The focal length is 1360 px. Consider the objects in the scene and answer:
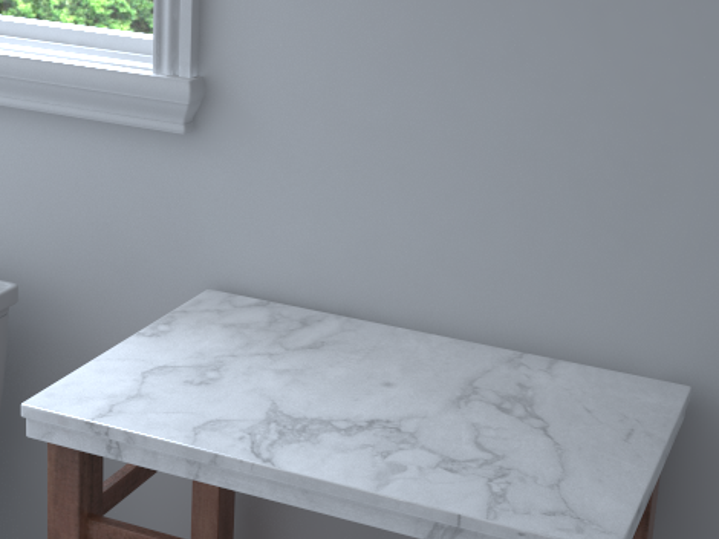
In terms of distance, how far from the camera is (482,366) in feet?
6.87

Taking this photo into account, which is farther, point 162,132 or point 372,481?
point 162,132

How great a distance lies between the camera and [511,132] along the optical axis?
2.08 m

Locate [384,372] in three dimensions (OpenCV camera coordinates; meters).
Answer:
(0.04, 0.15, 2.05)

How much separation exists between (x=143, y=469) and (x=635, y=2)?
102 centimetres

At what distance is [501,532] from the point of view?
5.40 ft

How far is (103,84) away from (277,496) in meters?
0.86

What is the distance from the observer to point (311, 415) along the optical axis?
1894mm

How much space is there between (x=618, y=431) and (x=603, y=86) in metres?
0.50

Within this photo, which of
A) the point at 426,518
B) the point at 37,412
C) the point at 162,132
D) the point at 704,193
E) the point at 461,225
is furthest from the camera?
the point at 162,132

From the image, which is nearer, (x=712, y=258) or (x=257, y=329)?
(x=712, y=258)

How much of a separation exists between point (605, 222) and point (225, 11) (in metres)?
0.70

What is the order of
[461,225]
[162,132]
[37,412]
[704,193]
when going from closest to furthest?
[37,412]
[704,193]
[461,225]
[162,132]

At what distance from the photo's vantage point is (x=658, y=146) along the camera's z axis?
1995mm

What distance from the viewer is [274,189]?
7.42 ft

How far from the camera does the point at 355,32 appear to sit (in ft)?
6.98

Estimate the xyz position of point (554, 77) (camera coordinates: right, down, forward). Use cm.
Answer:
(29, -29, 202)

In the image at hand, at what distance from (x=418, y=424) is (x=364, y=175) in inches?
18.9

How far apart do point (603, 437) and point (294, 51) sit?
79cm

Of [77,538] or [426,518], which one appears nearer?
[426,518]

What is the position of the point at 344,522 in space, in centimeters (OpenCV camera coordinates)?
(-3, 44, 239)

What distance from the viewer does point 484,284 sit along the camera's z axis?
85.2 inches

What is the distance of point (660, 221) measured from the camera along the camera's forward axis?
2.03 m
